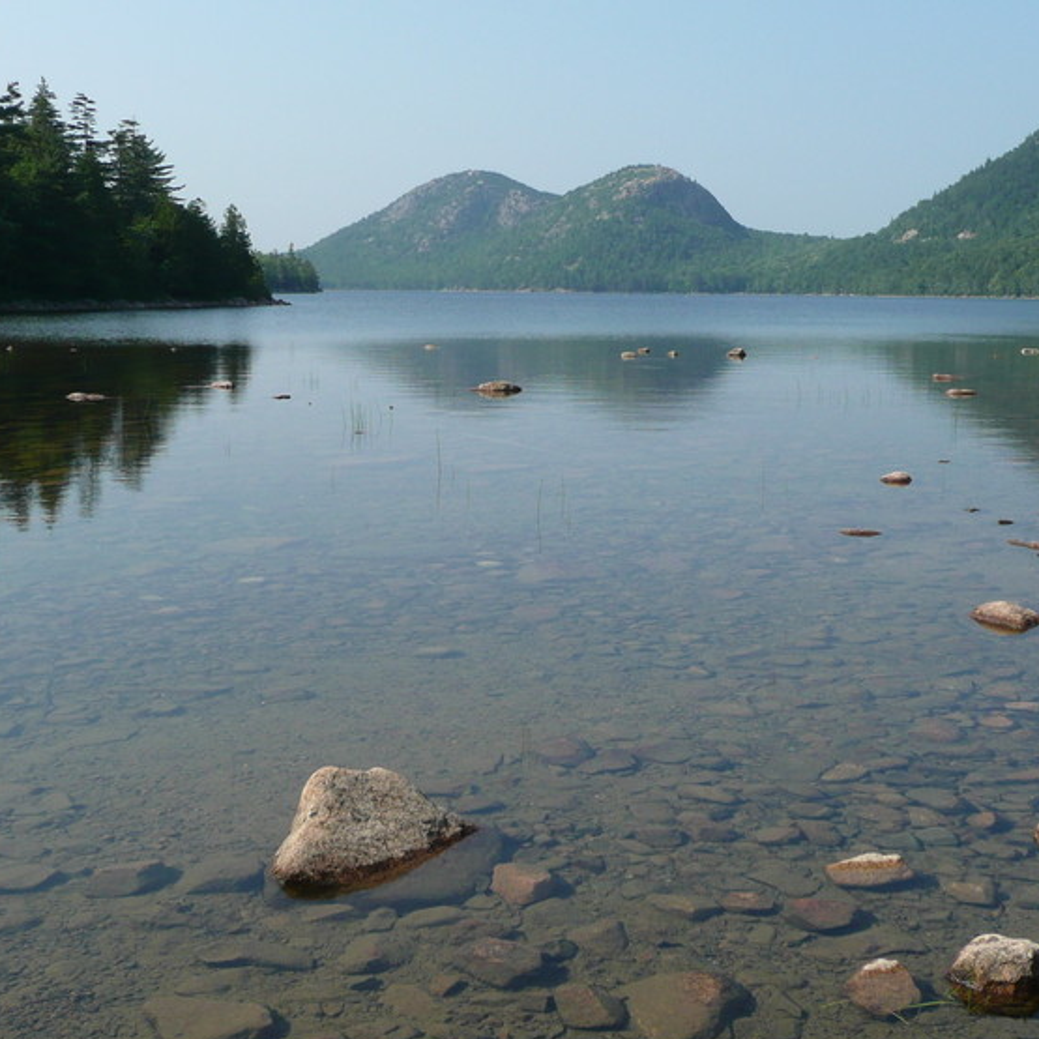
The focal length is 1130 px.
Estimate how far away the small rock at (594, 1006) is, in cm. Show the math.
Endpoints: (555, 1005), (625, 1008)
True span: about 39.3 cm
Apparent span = sqrt((625 - 555)^2 + (1008 - 1005)^2) = 70 px
Depth = focal length * true span / apparent span = 1130 * 39.3 / 70 = 634.4 cm
